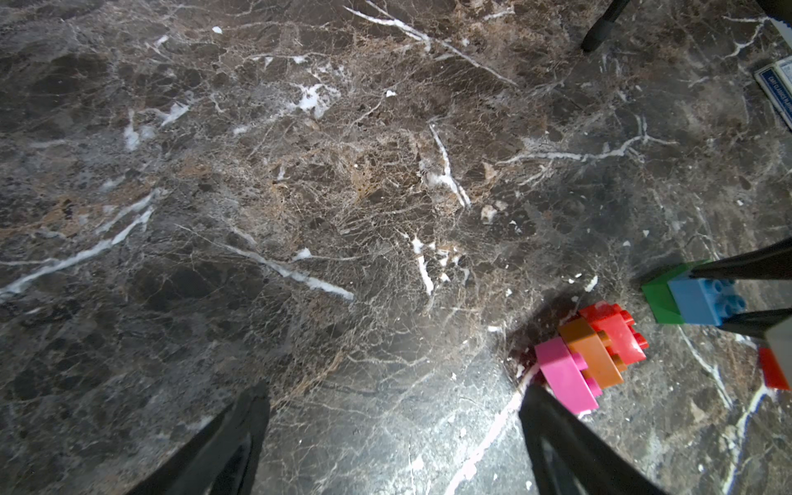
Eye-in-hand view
Q: Right or left: which way to slide the gripper toward the lego at (581,337)?
[1] right
[2] left
A: 1
Q: Right or left: which way to slide the gripper toward the blue brick at (708,300)?
[1] left
[2] right
A: 2
Q: Right or left: which way to slide the gripper toward the green brick at (656,289)?
[1] right
[2] left
A: 1
Q: Depth to the lego at (581,337), please.
[1] 18.1 centimeters
[2] 29.1 centimeters
[3] 11.2 centimeters
[4] 6.9 centimeters
A: 1
Q: Is the gripper going to be short of the green brick at (656,289) even after moving 8 centimeters in the direction it points?
[1] No
[2] Yes
A: 2
Q: Determine the axial distance between the fingertips and the blue brick at (708,300).
[1] 5.6 centimeters
[2] 9.4 centimeters
A: 2
